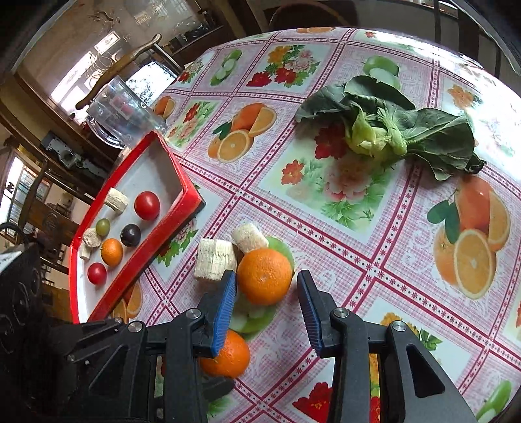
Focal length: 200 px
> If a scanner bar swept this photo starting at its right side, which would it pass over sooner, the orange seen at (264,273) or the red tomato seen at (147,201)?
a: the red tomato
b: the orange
b
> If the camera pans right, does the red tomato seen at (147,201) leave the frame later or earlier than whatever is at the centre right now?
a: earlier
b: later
a
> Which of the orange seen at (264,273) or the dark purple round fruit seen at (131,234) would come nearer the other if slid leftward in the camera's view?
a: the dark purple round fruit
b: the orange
b
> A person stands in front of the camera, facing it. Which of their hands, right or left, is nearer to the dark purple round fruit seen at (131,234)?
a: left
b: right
b
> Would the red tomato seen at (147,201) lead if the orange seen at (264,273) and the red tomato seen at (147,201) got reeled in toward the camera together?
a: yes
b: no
b
